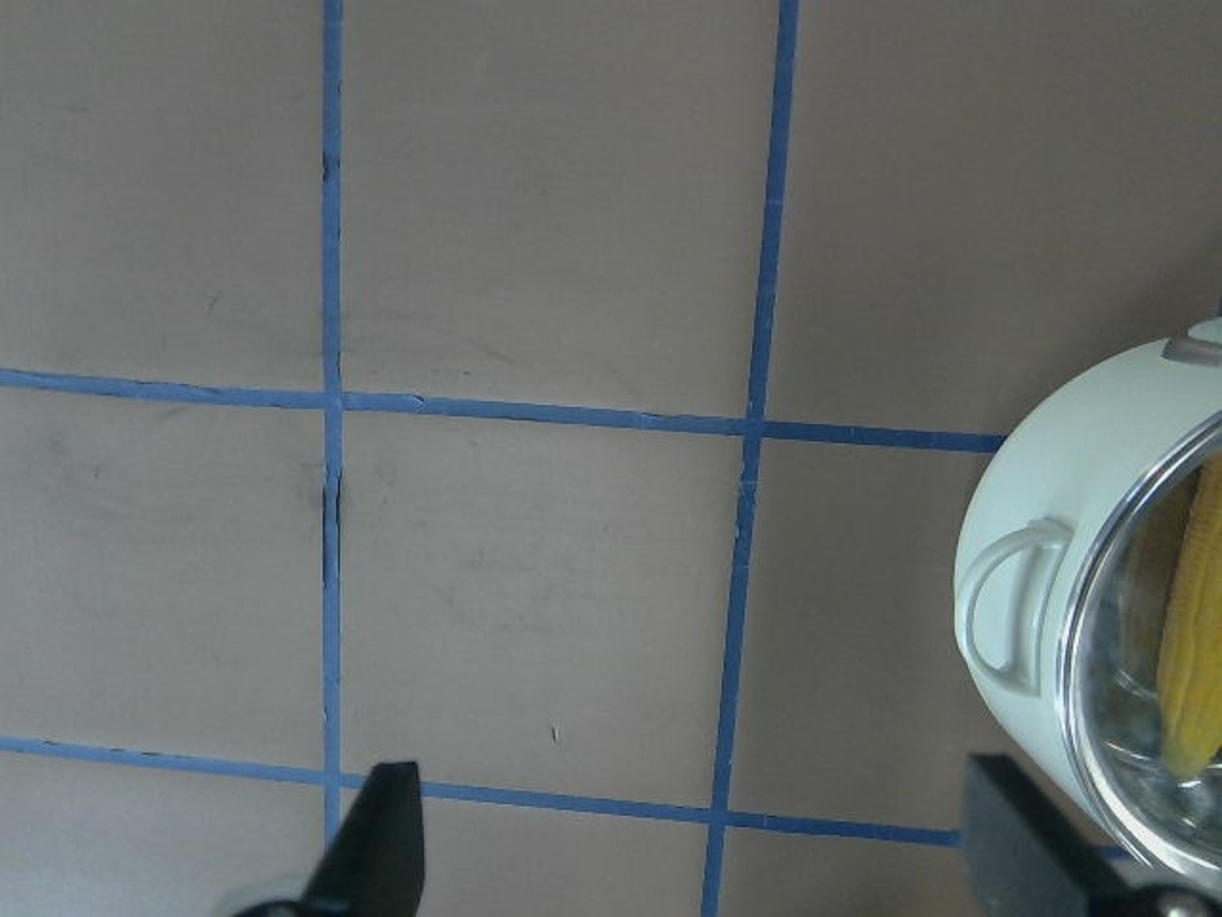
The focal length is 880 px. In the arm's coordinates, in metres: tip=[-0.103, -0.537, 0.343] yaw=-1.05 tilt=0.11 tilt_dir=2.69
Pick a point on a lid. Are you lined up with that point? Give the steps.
Lid: at (1138, 698)
Going straight down, the gripper lands at: (691, 463)
Error right in the picture ≈ 0.222 m
Error up in the picture ≈ -0.107 m
Picture right, in the arm's axes = (cos(yaw), sin(yaw)) = (cos(-1.05), sin(-1.05)) = (0.498, -0.867)
Picture up, in the arm's axes = (-sin(yaw), cos(yaw)) = (0.867, 0.498)
Move = error right × picture right + error up × picture up = 0.222 × (0.498, -0.867) + (-0.107) × (0.867, 0.498) = (0.018, -0.246) m
New position = tip + move = (-0.103, -0.537) + (0.018, -0.246) = (-0.085, -0.783) m
Length of the move = √(0.018² + (-0.246)²) = 0.247 m
Lined up (within 0.02 m)? 0.247 ≥ 0.02, so no
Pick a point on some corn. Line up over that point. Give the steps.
Corn: at (1190, 654)
Going straight down, the gripper lands at: (691, 463)
Error right in the picture ≈ 0.238 m
Error up in the picture ≈ -0.079 m
Picture right, in the arm's axes = (cos(yaw), sin(yaw)) = (cos(-1.05), sin(-1.05)) = (0.498, -0.867)
Picture up, in the arm's axes = (-sin(yaw), cos(yaw)) = (0.867, 0.498)
Move = error right × picture right + error up × picture up = 0.238 × (0.498, -0.867) + (-0.079) × (0.867, 0.498) = (0.050, -0.246) m
New position = tip + move = (-0.103, -0.537) + (0.050, -0.246) = (-0.053, -0.783) m
Length of the move = √(0.050² + (-0.246)²) = 0.251 m
Already lined up (within 0.02 m)? 0.251 ≥ 0.02, so no
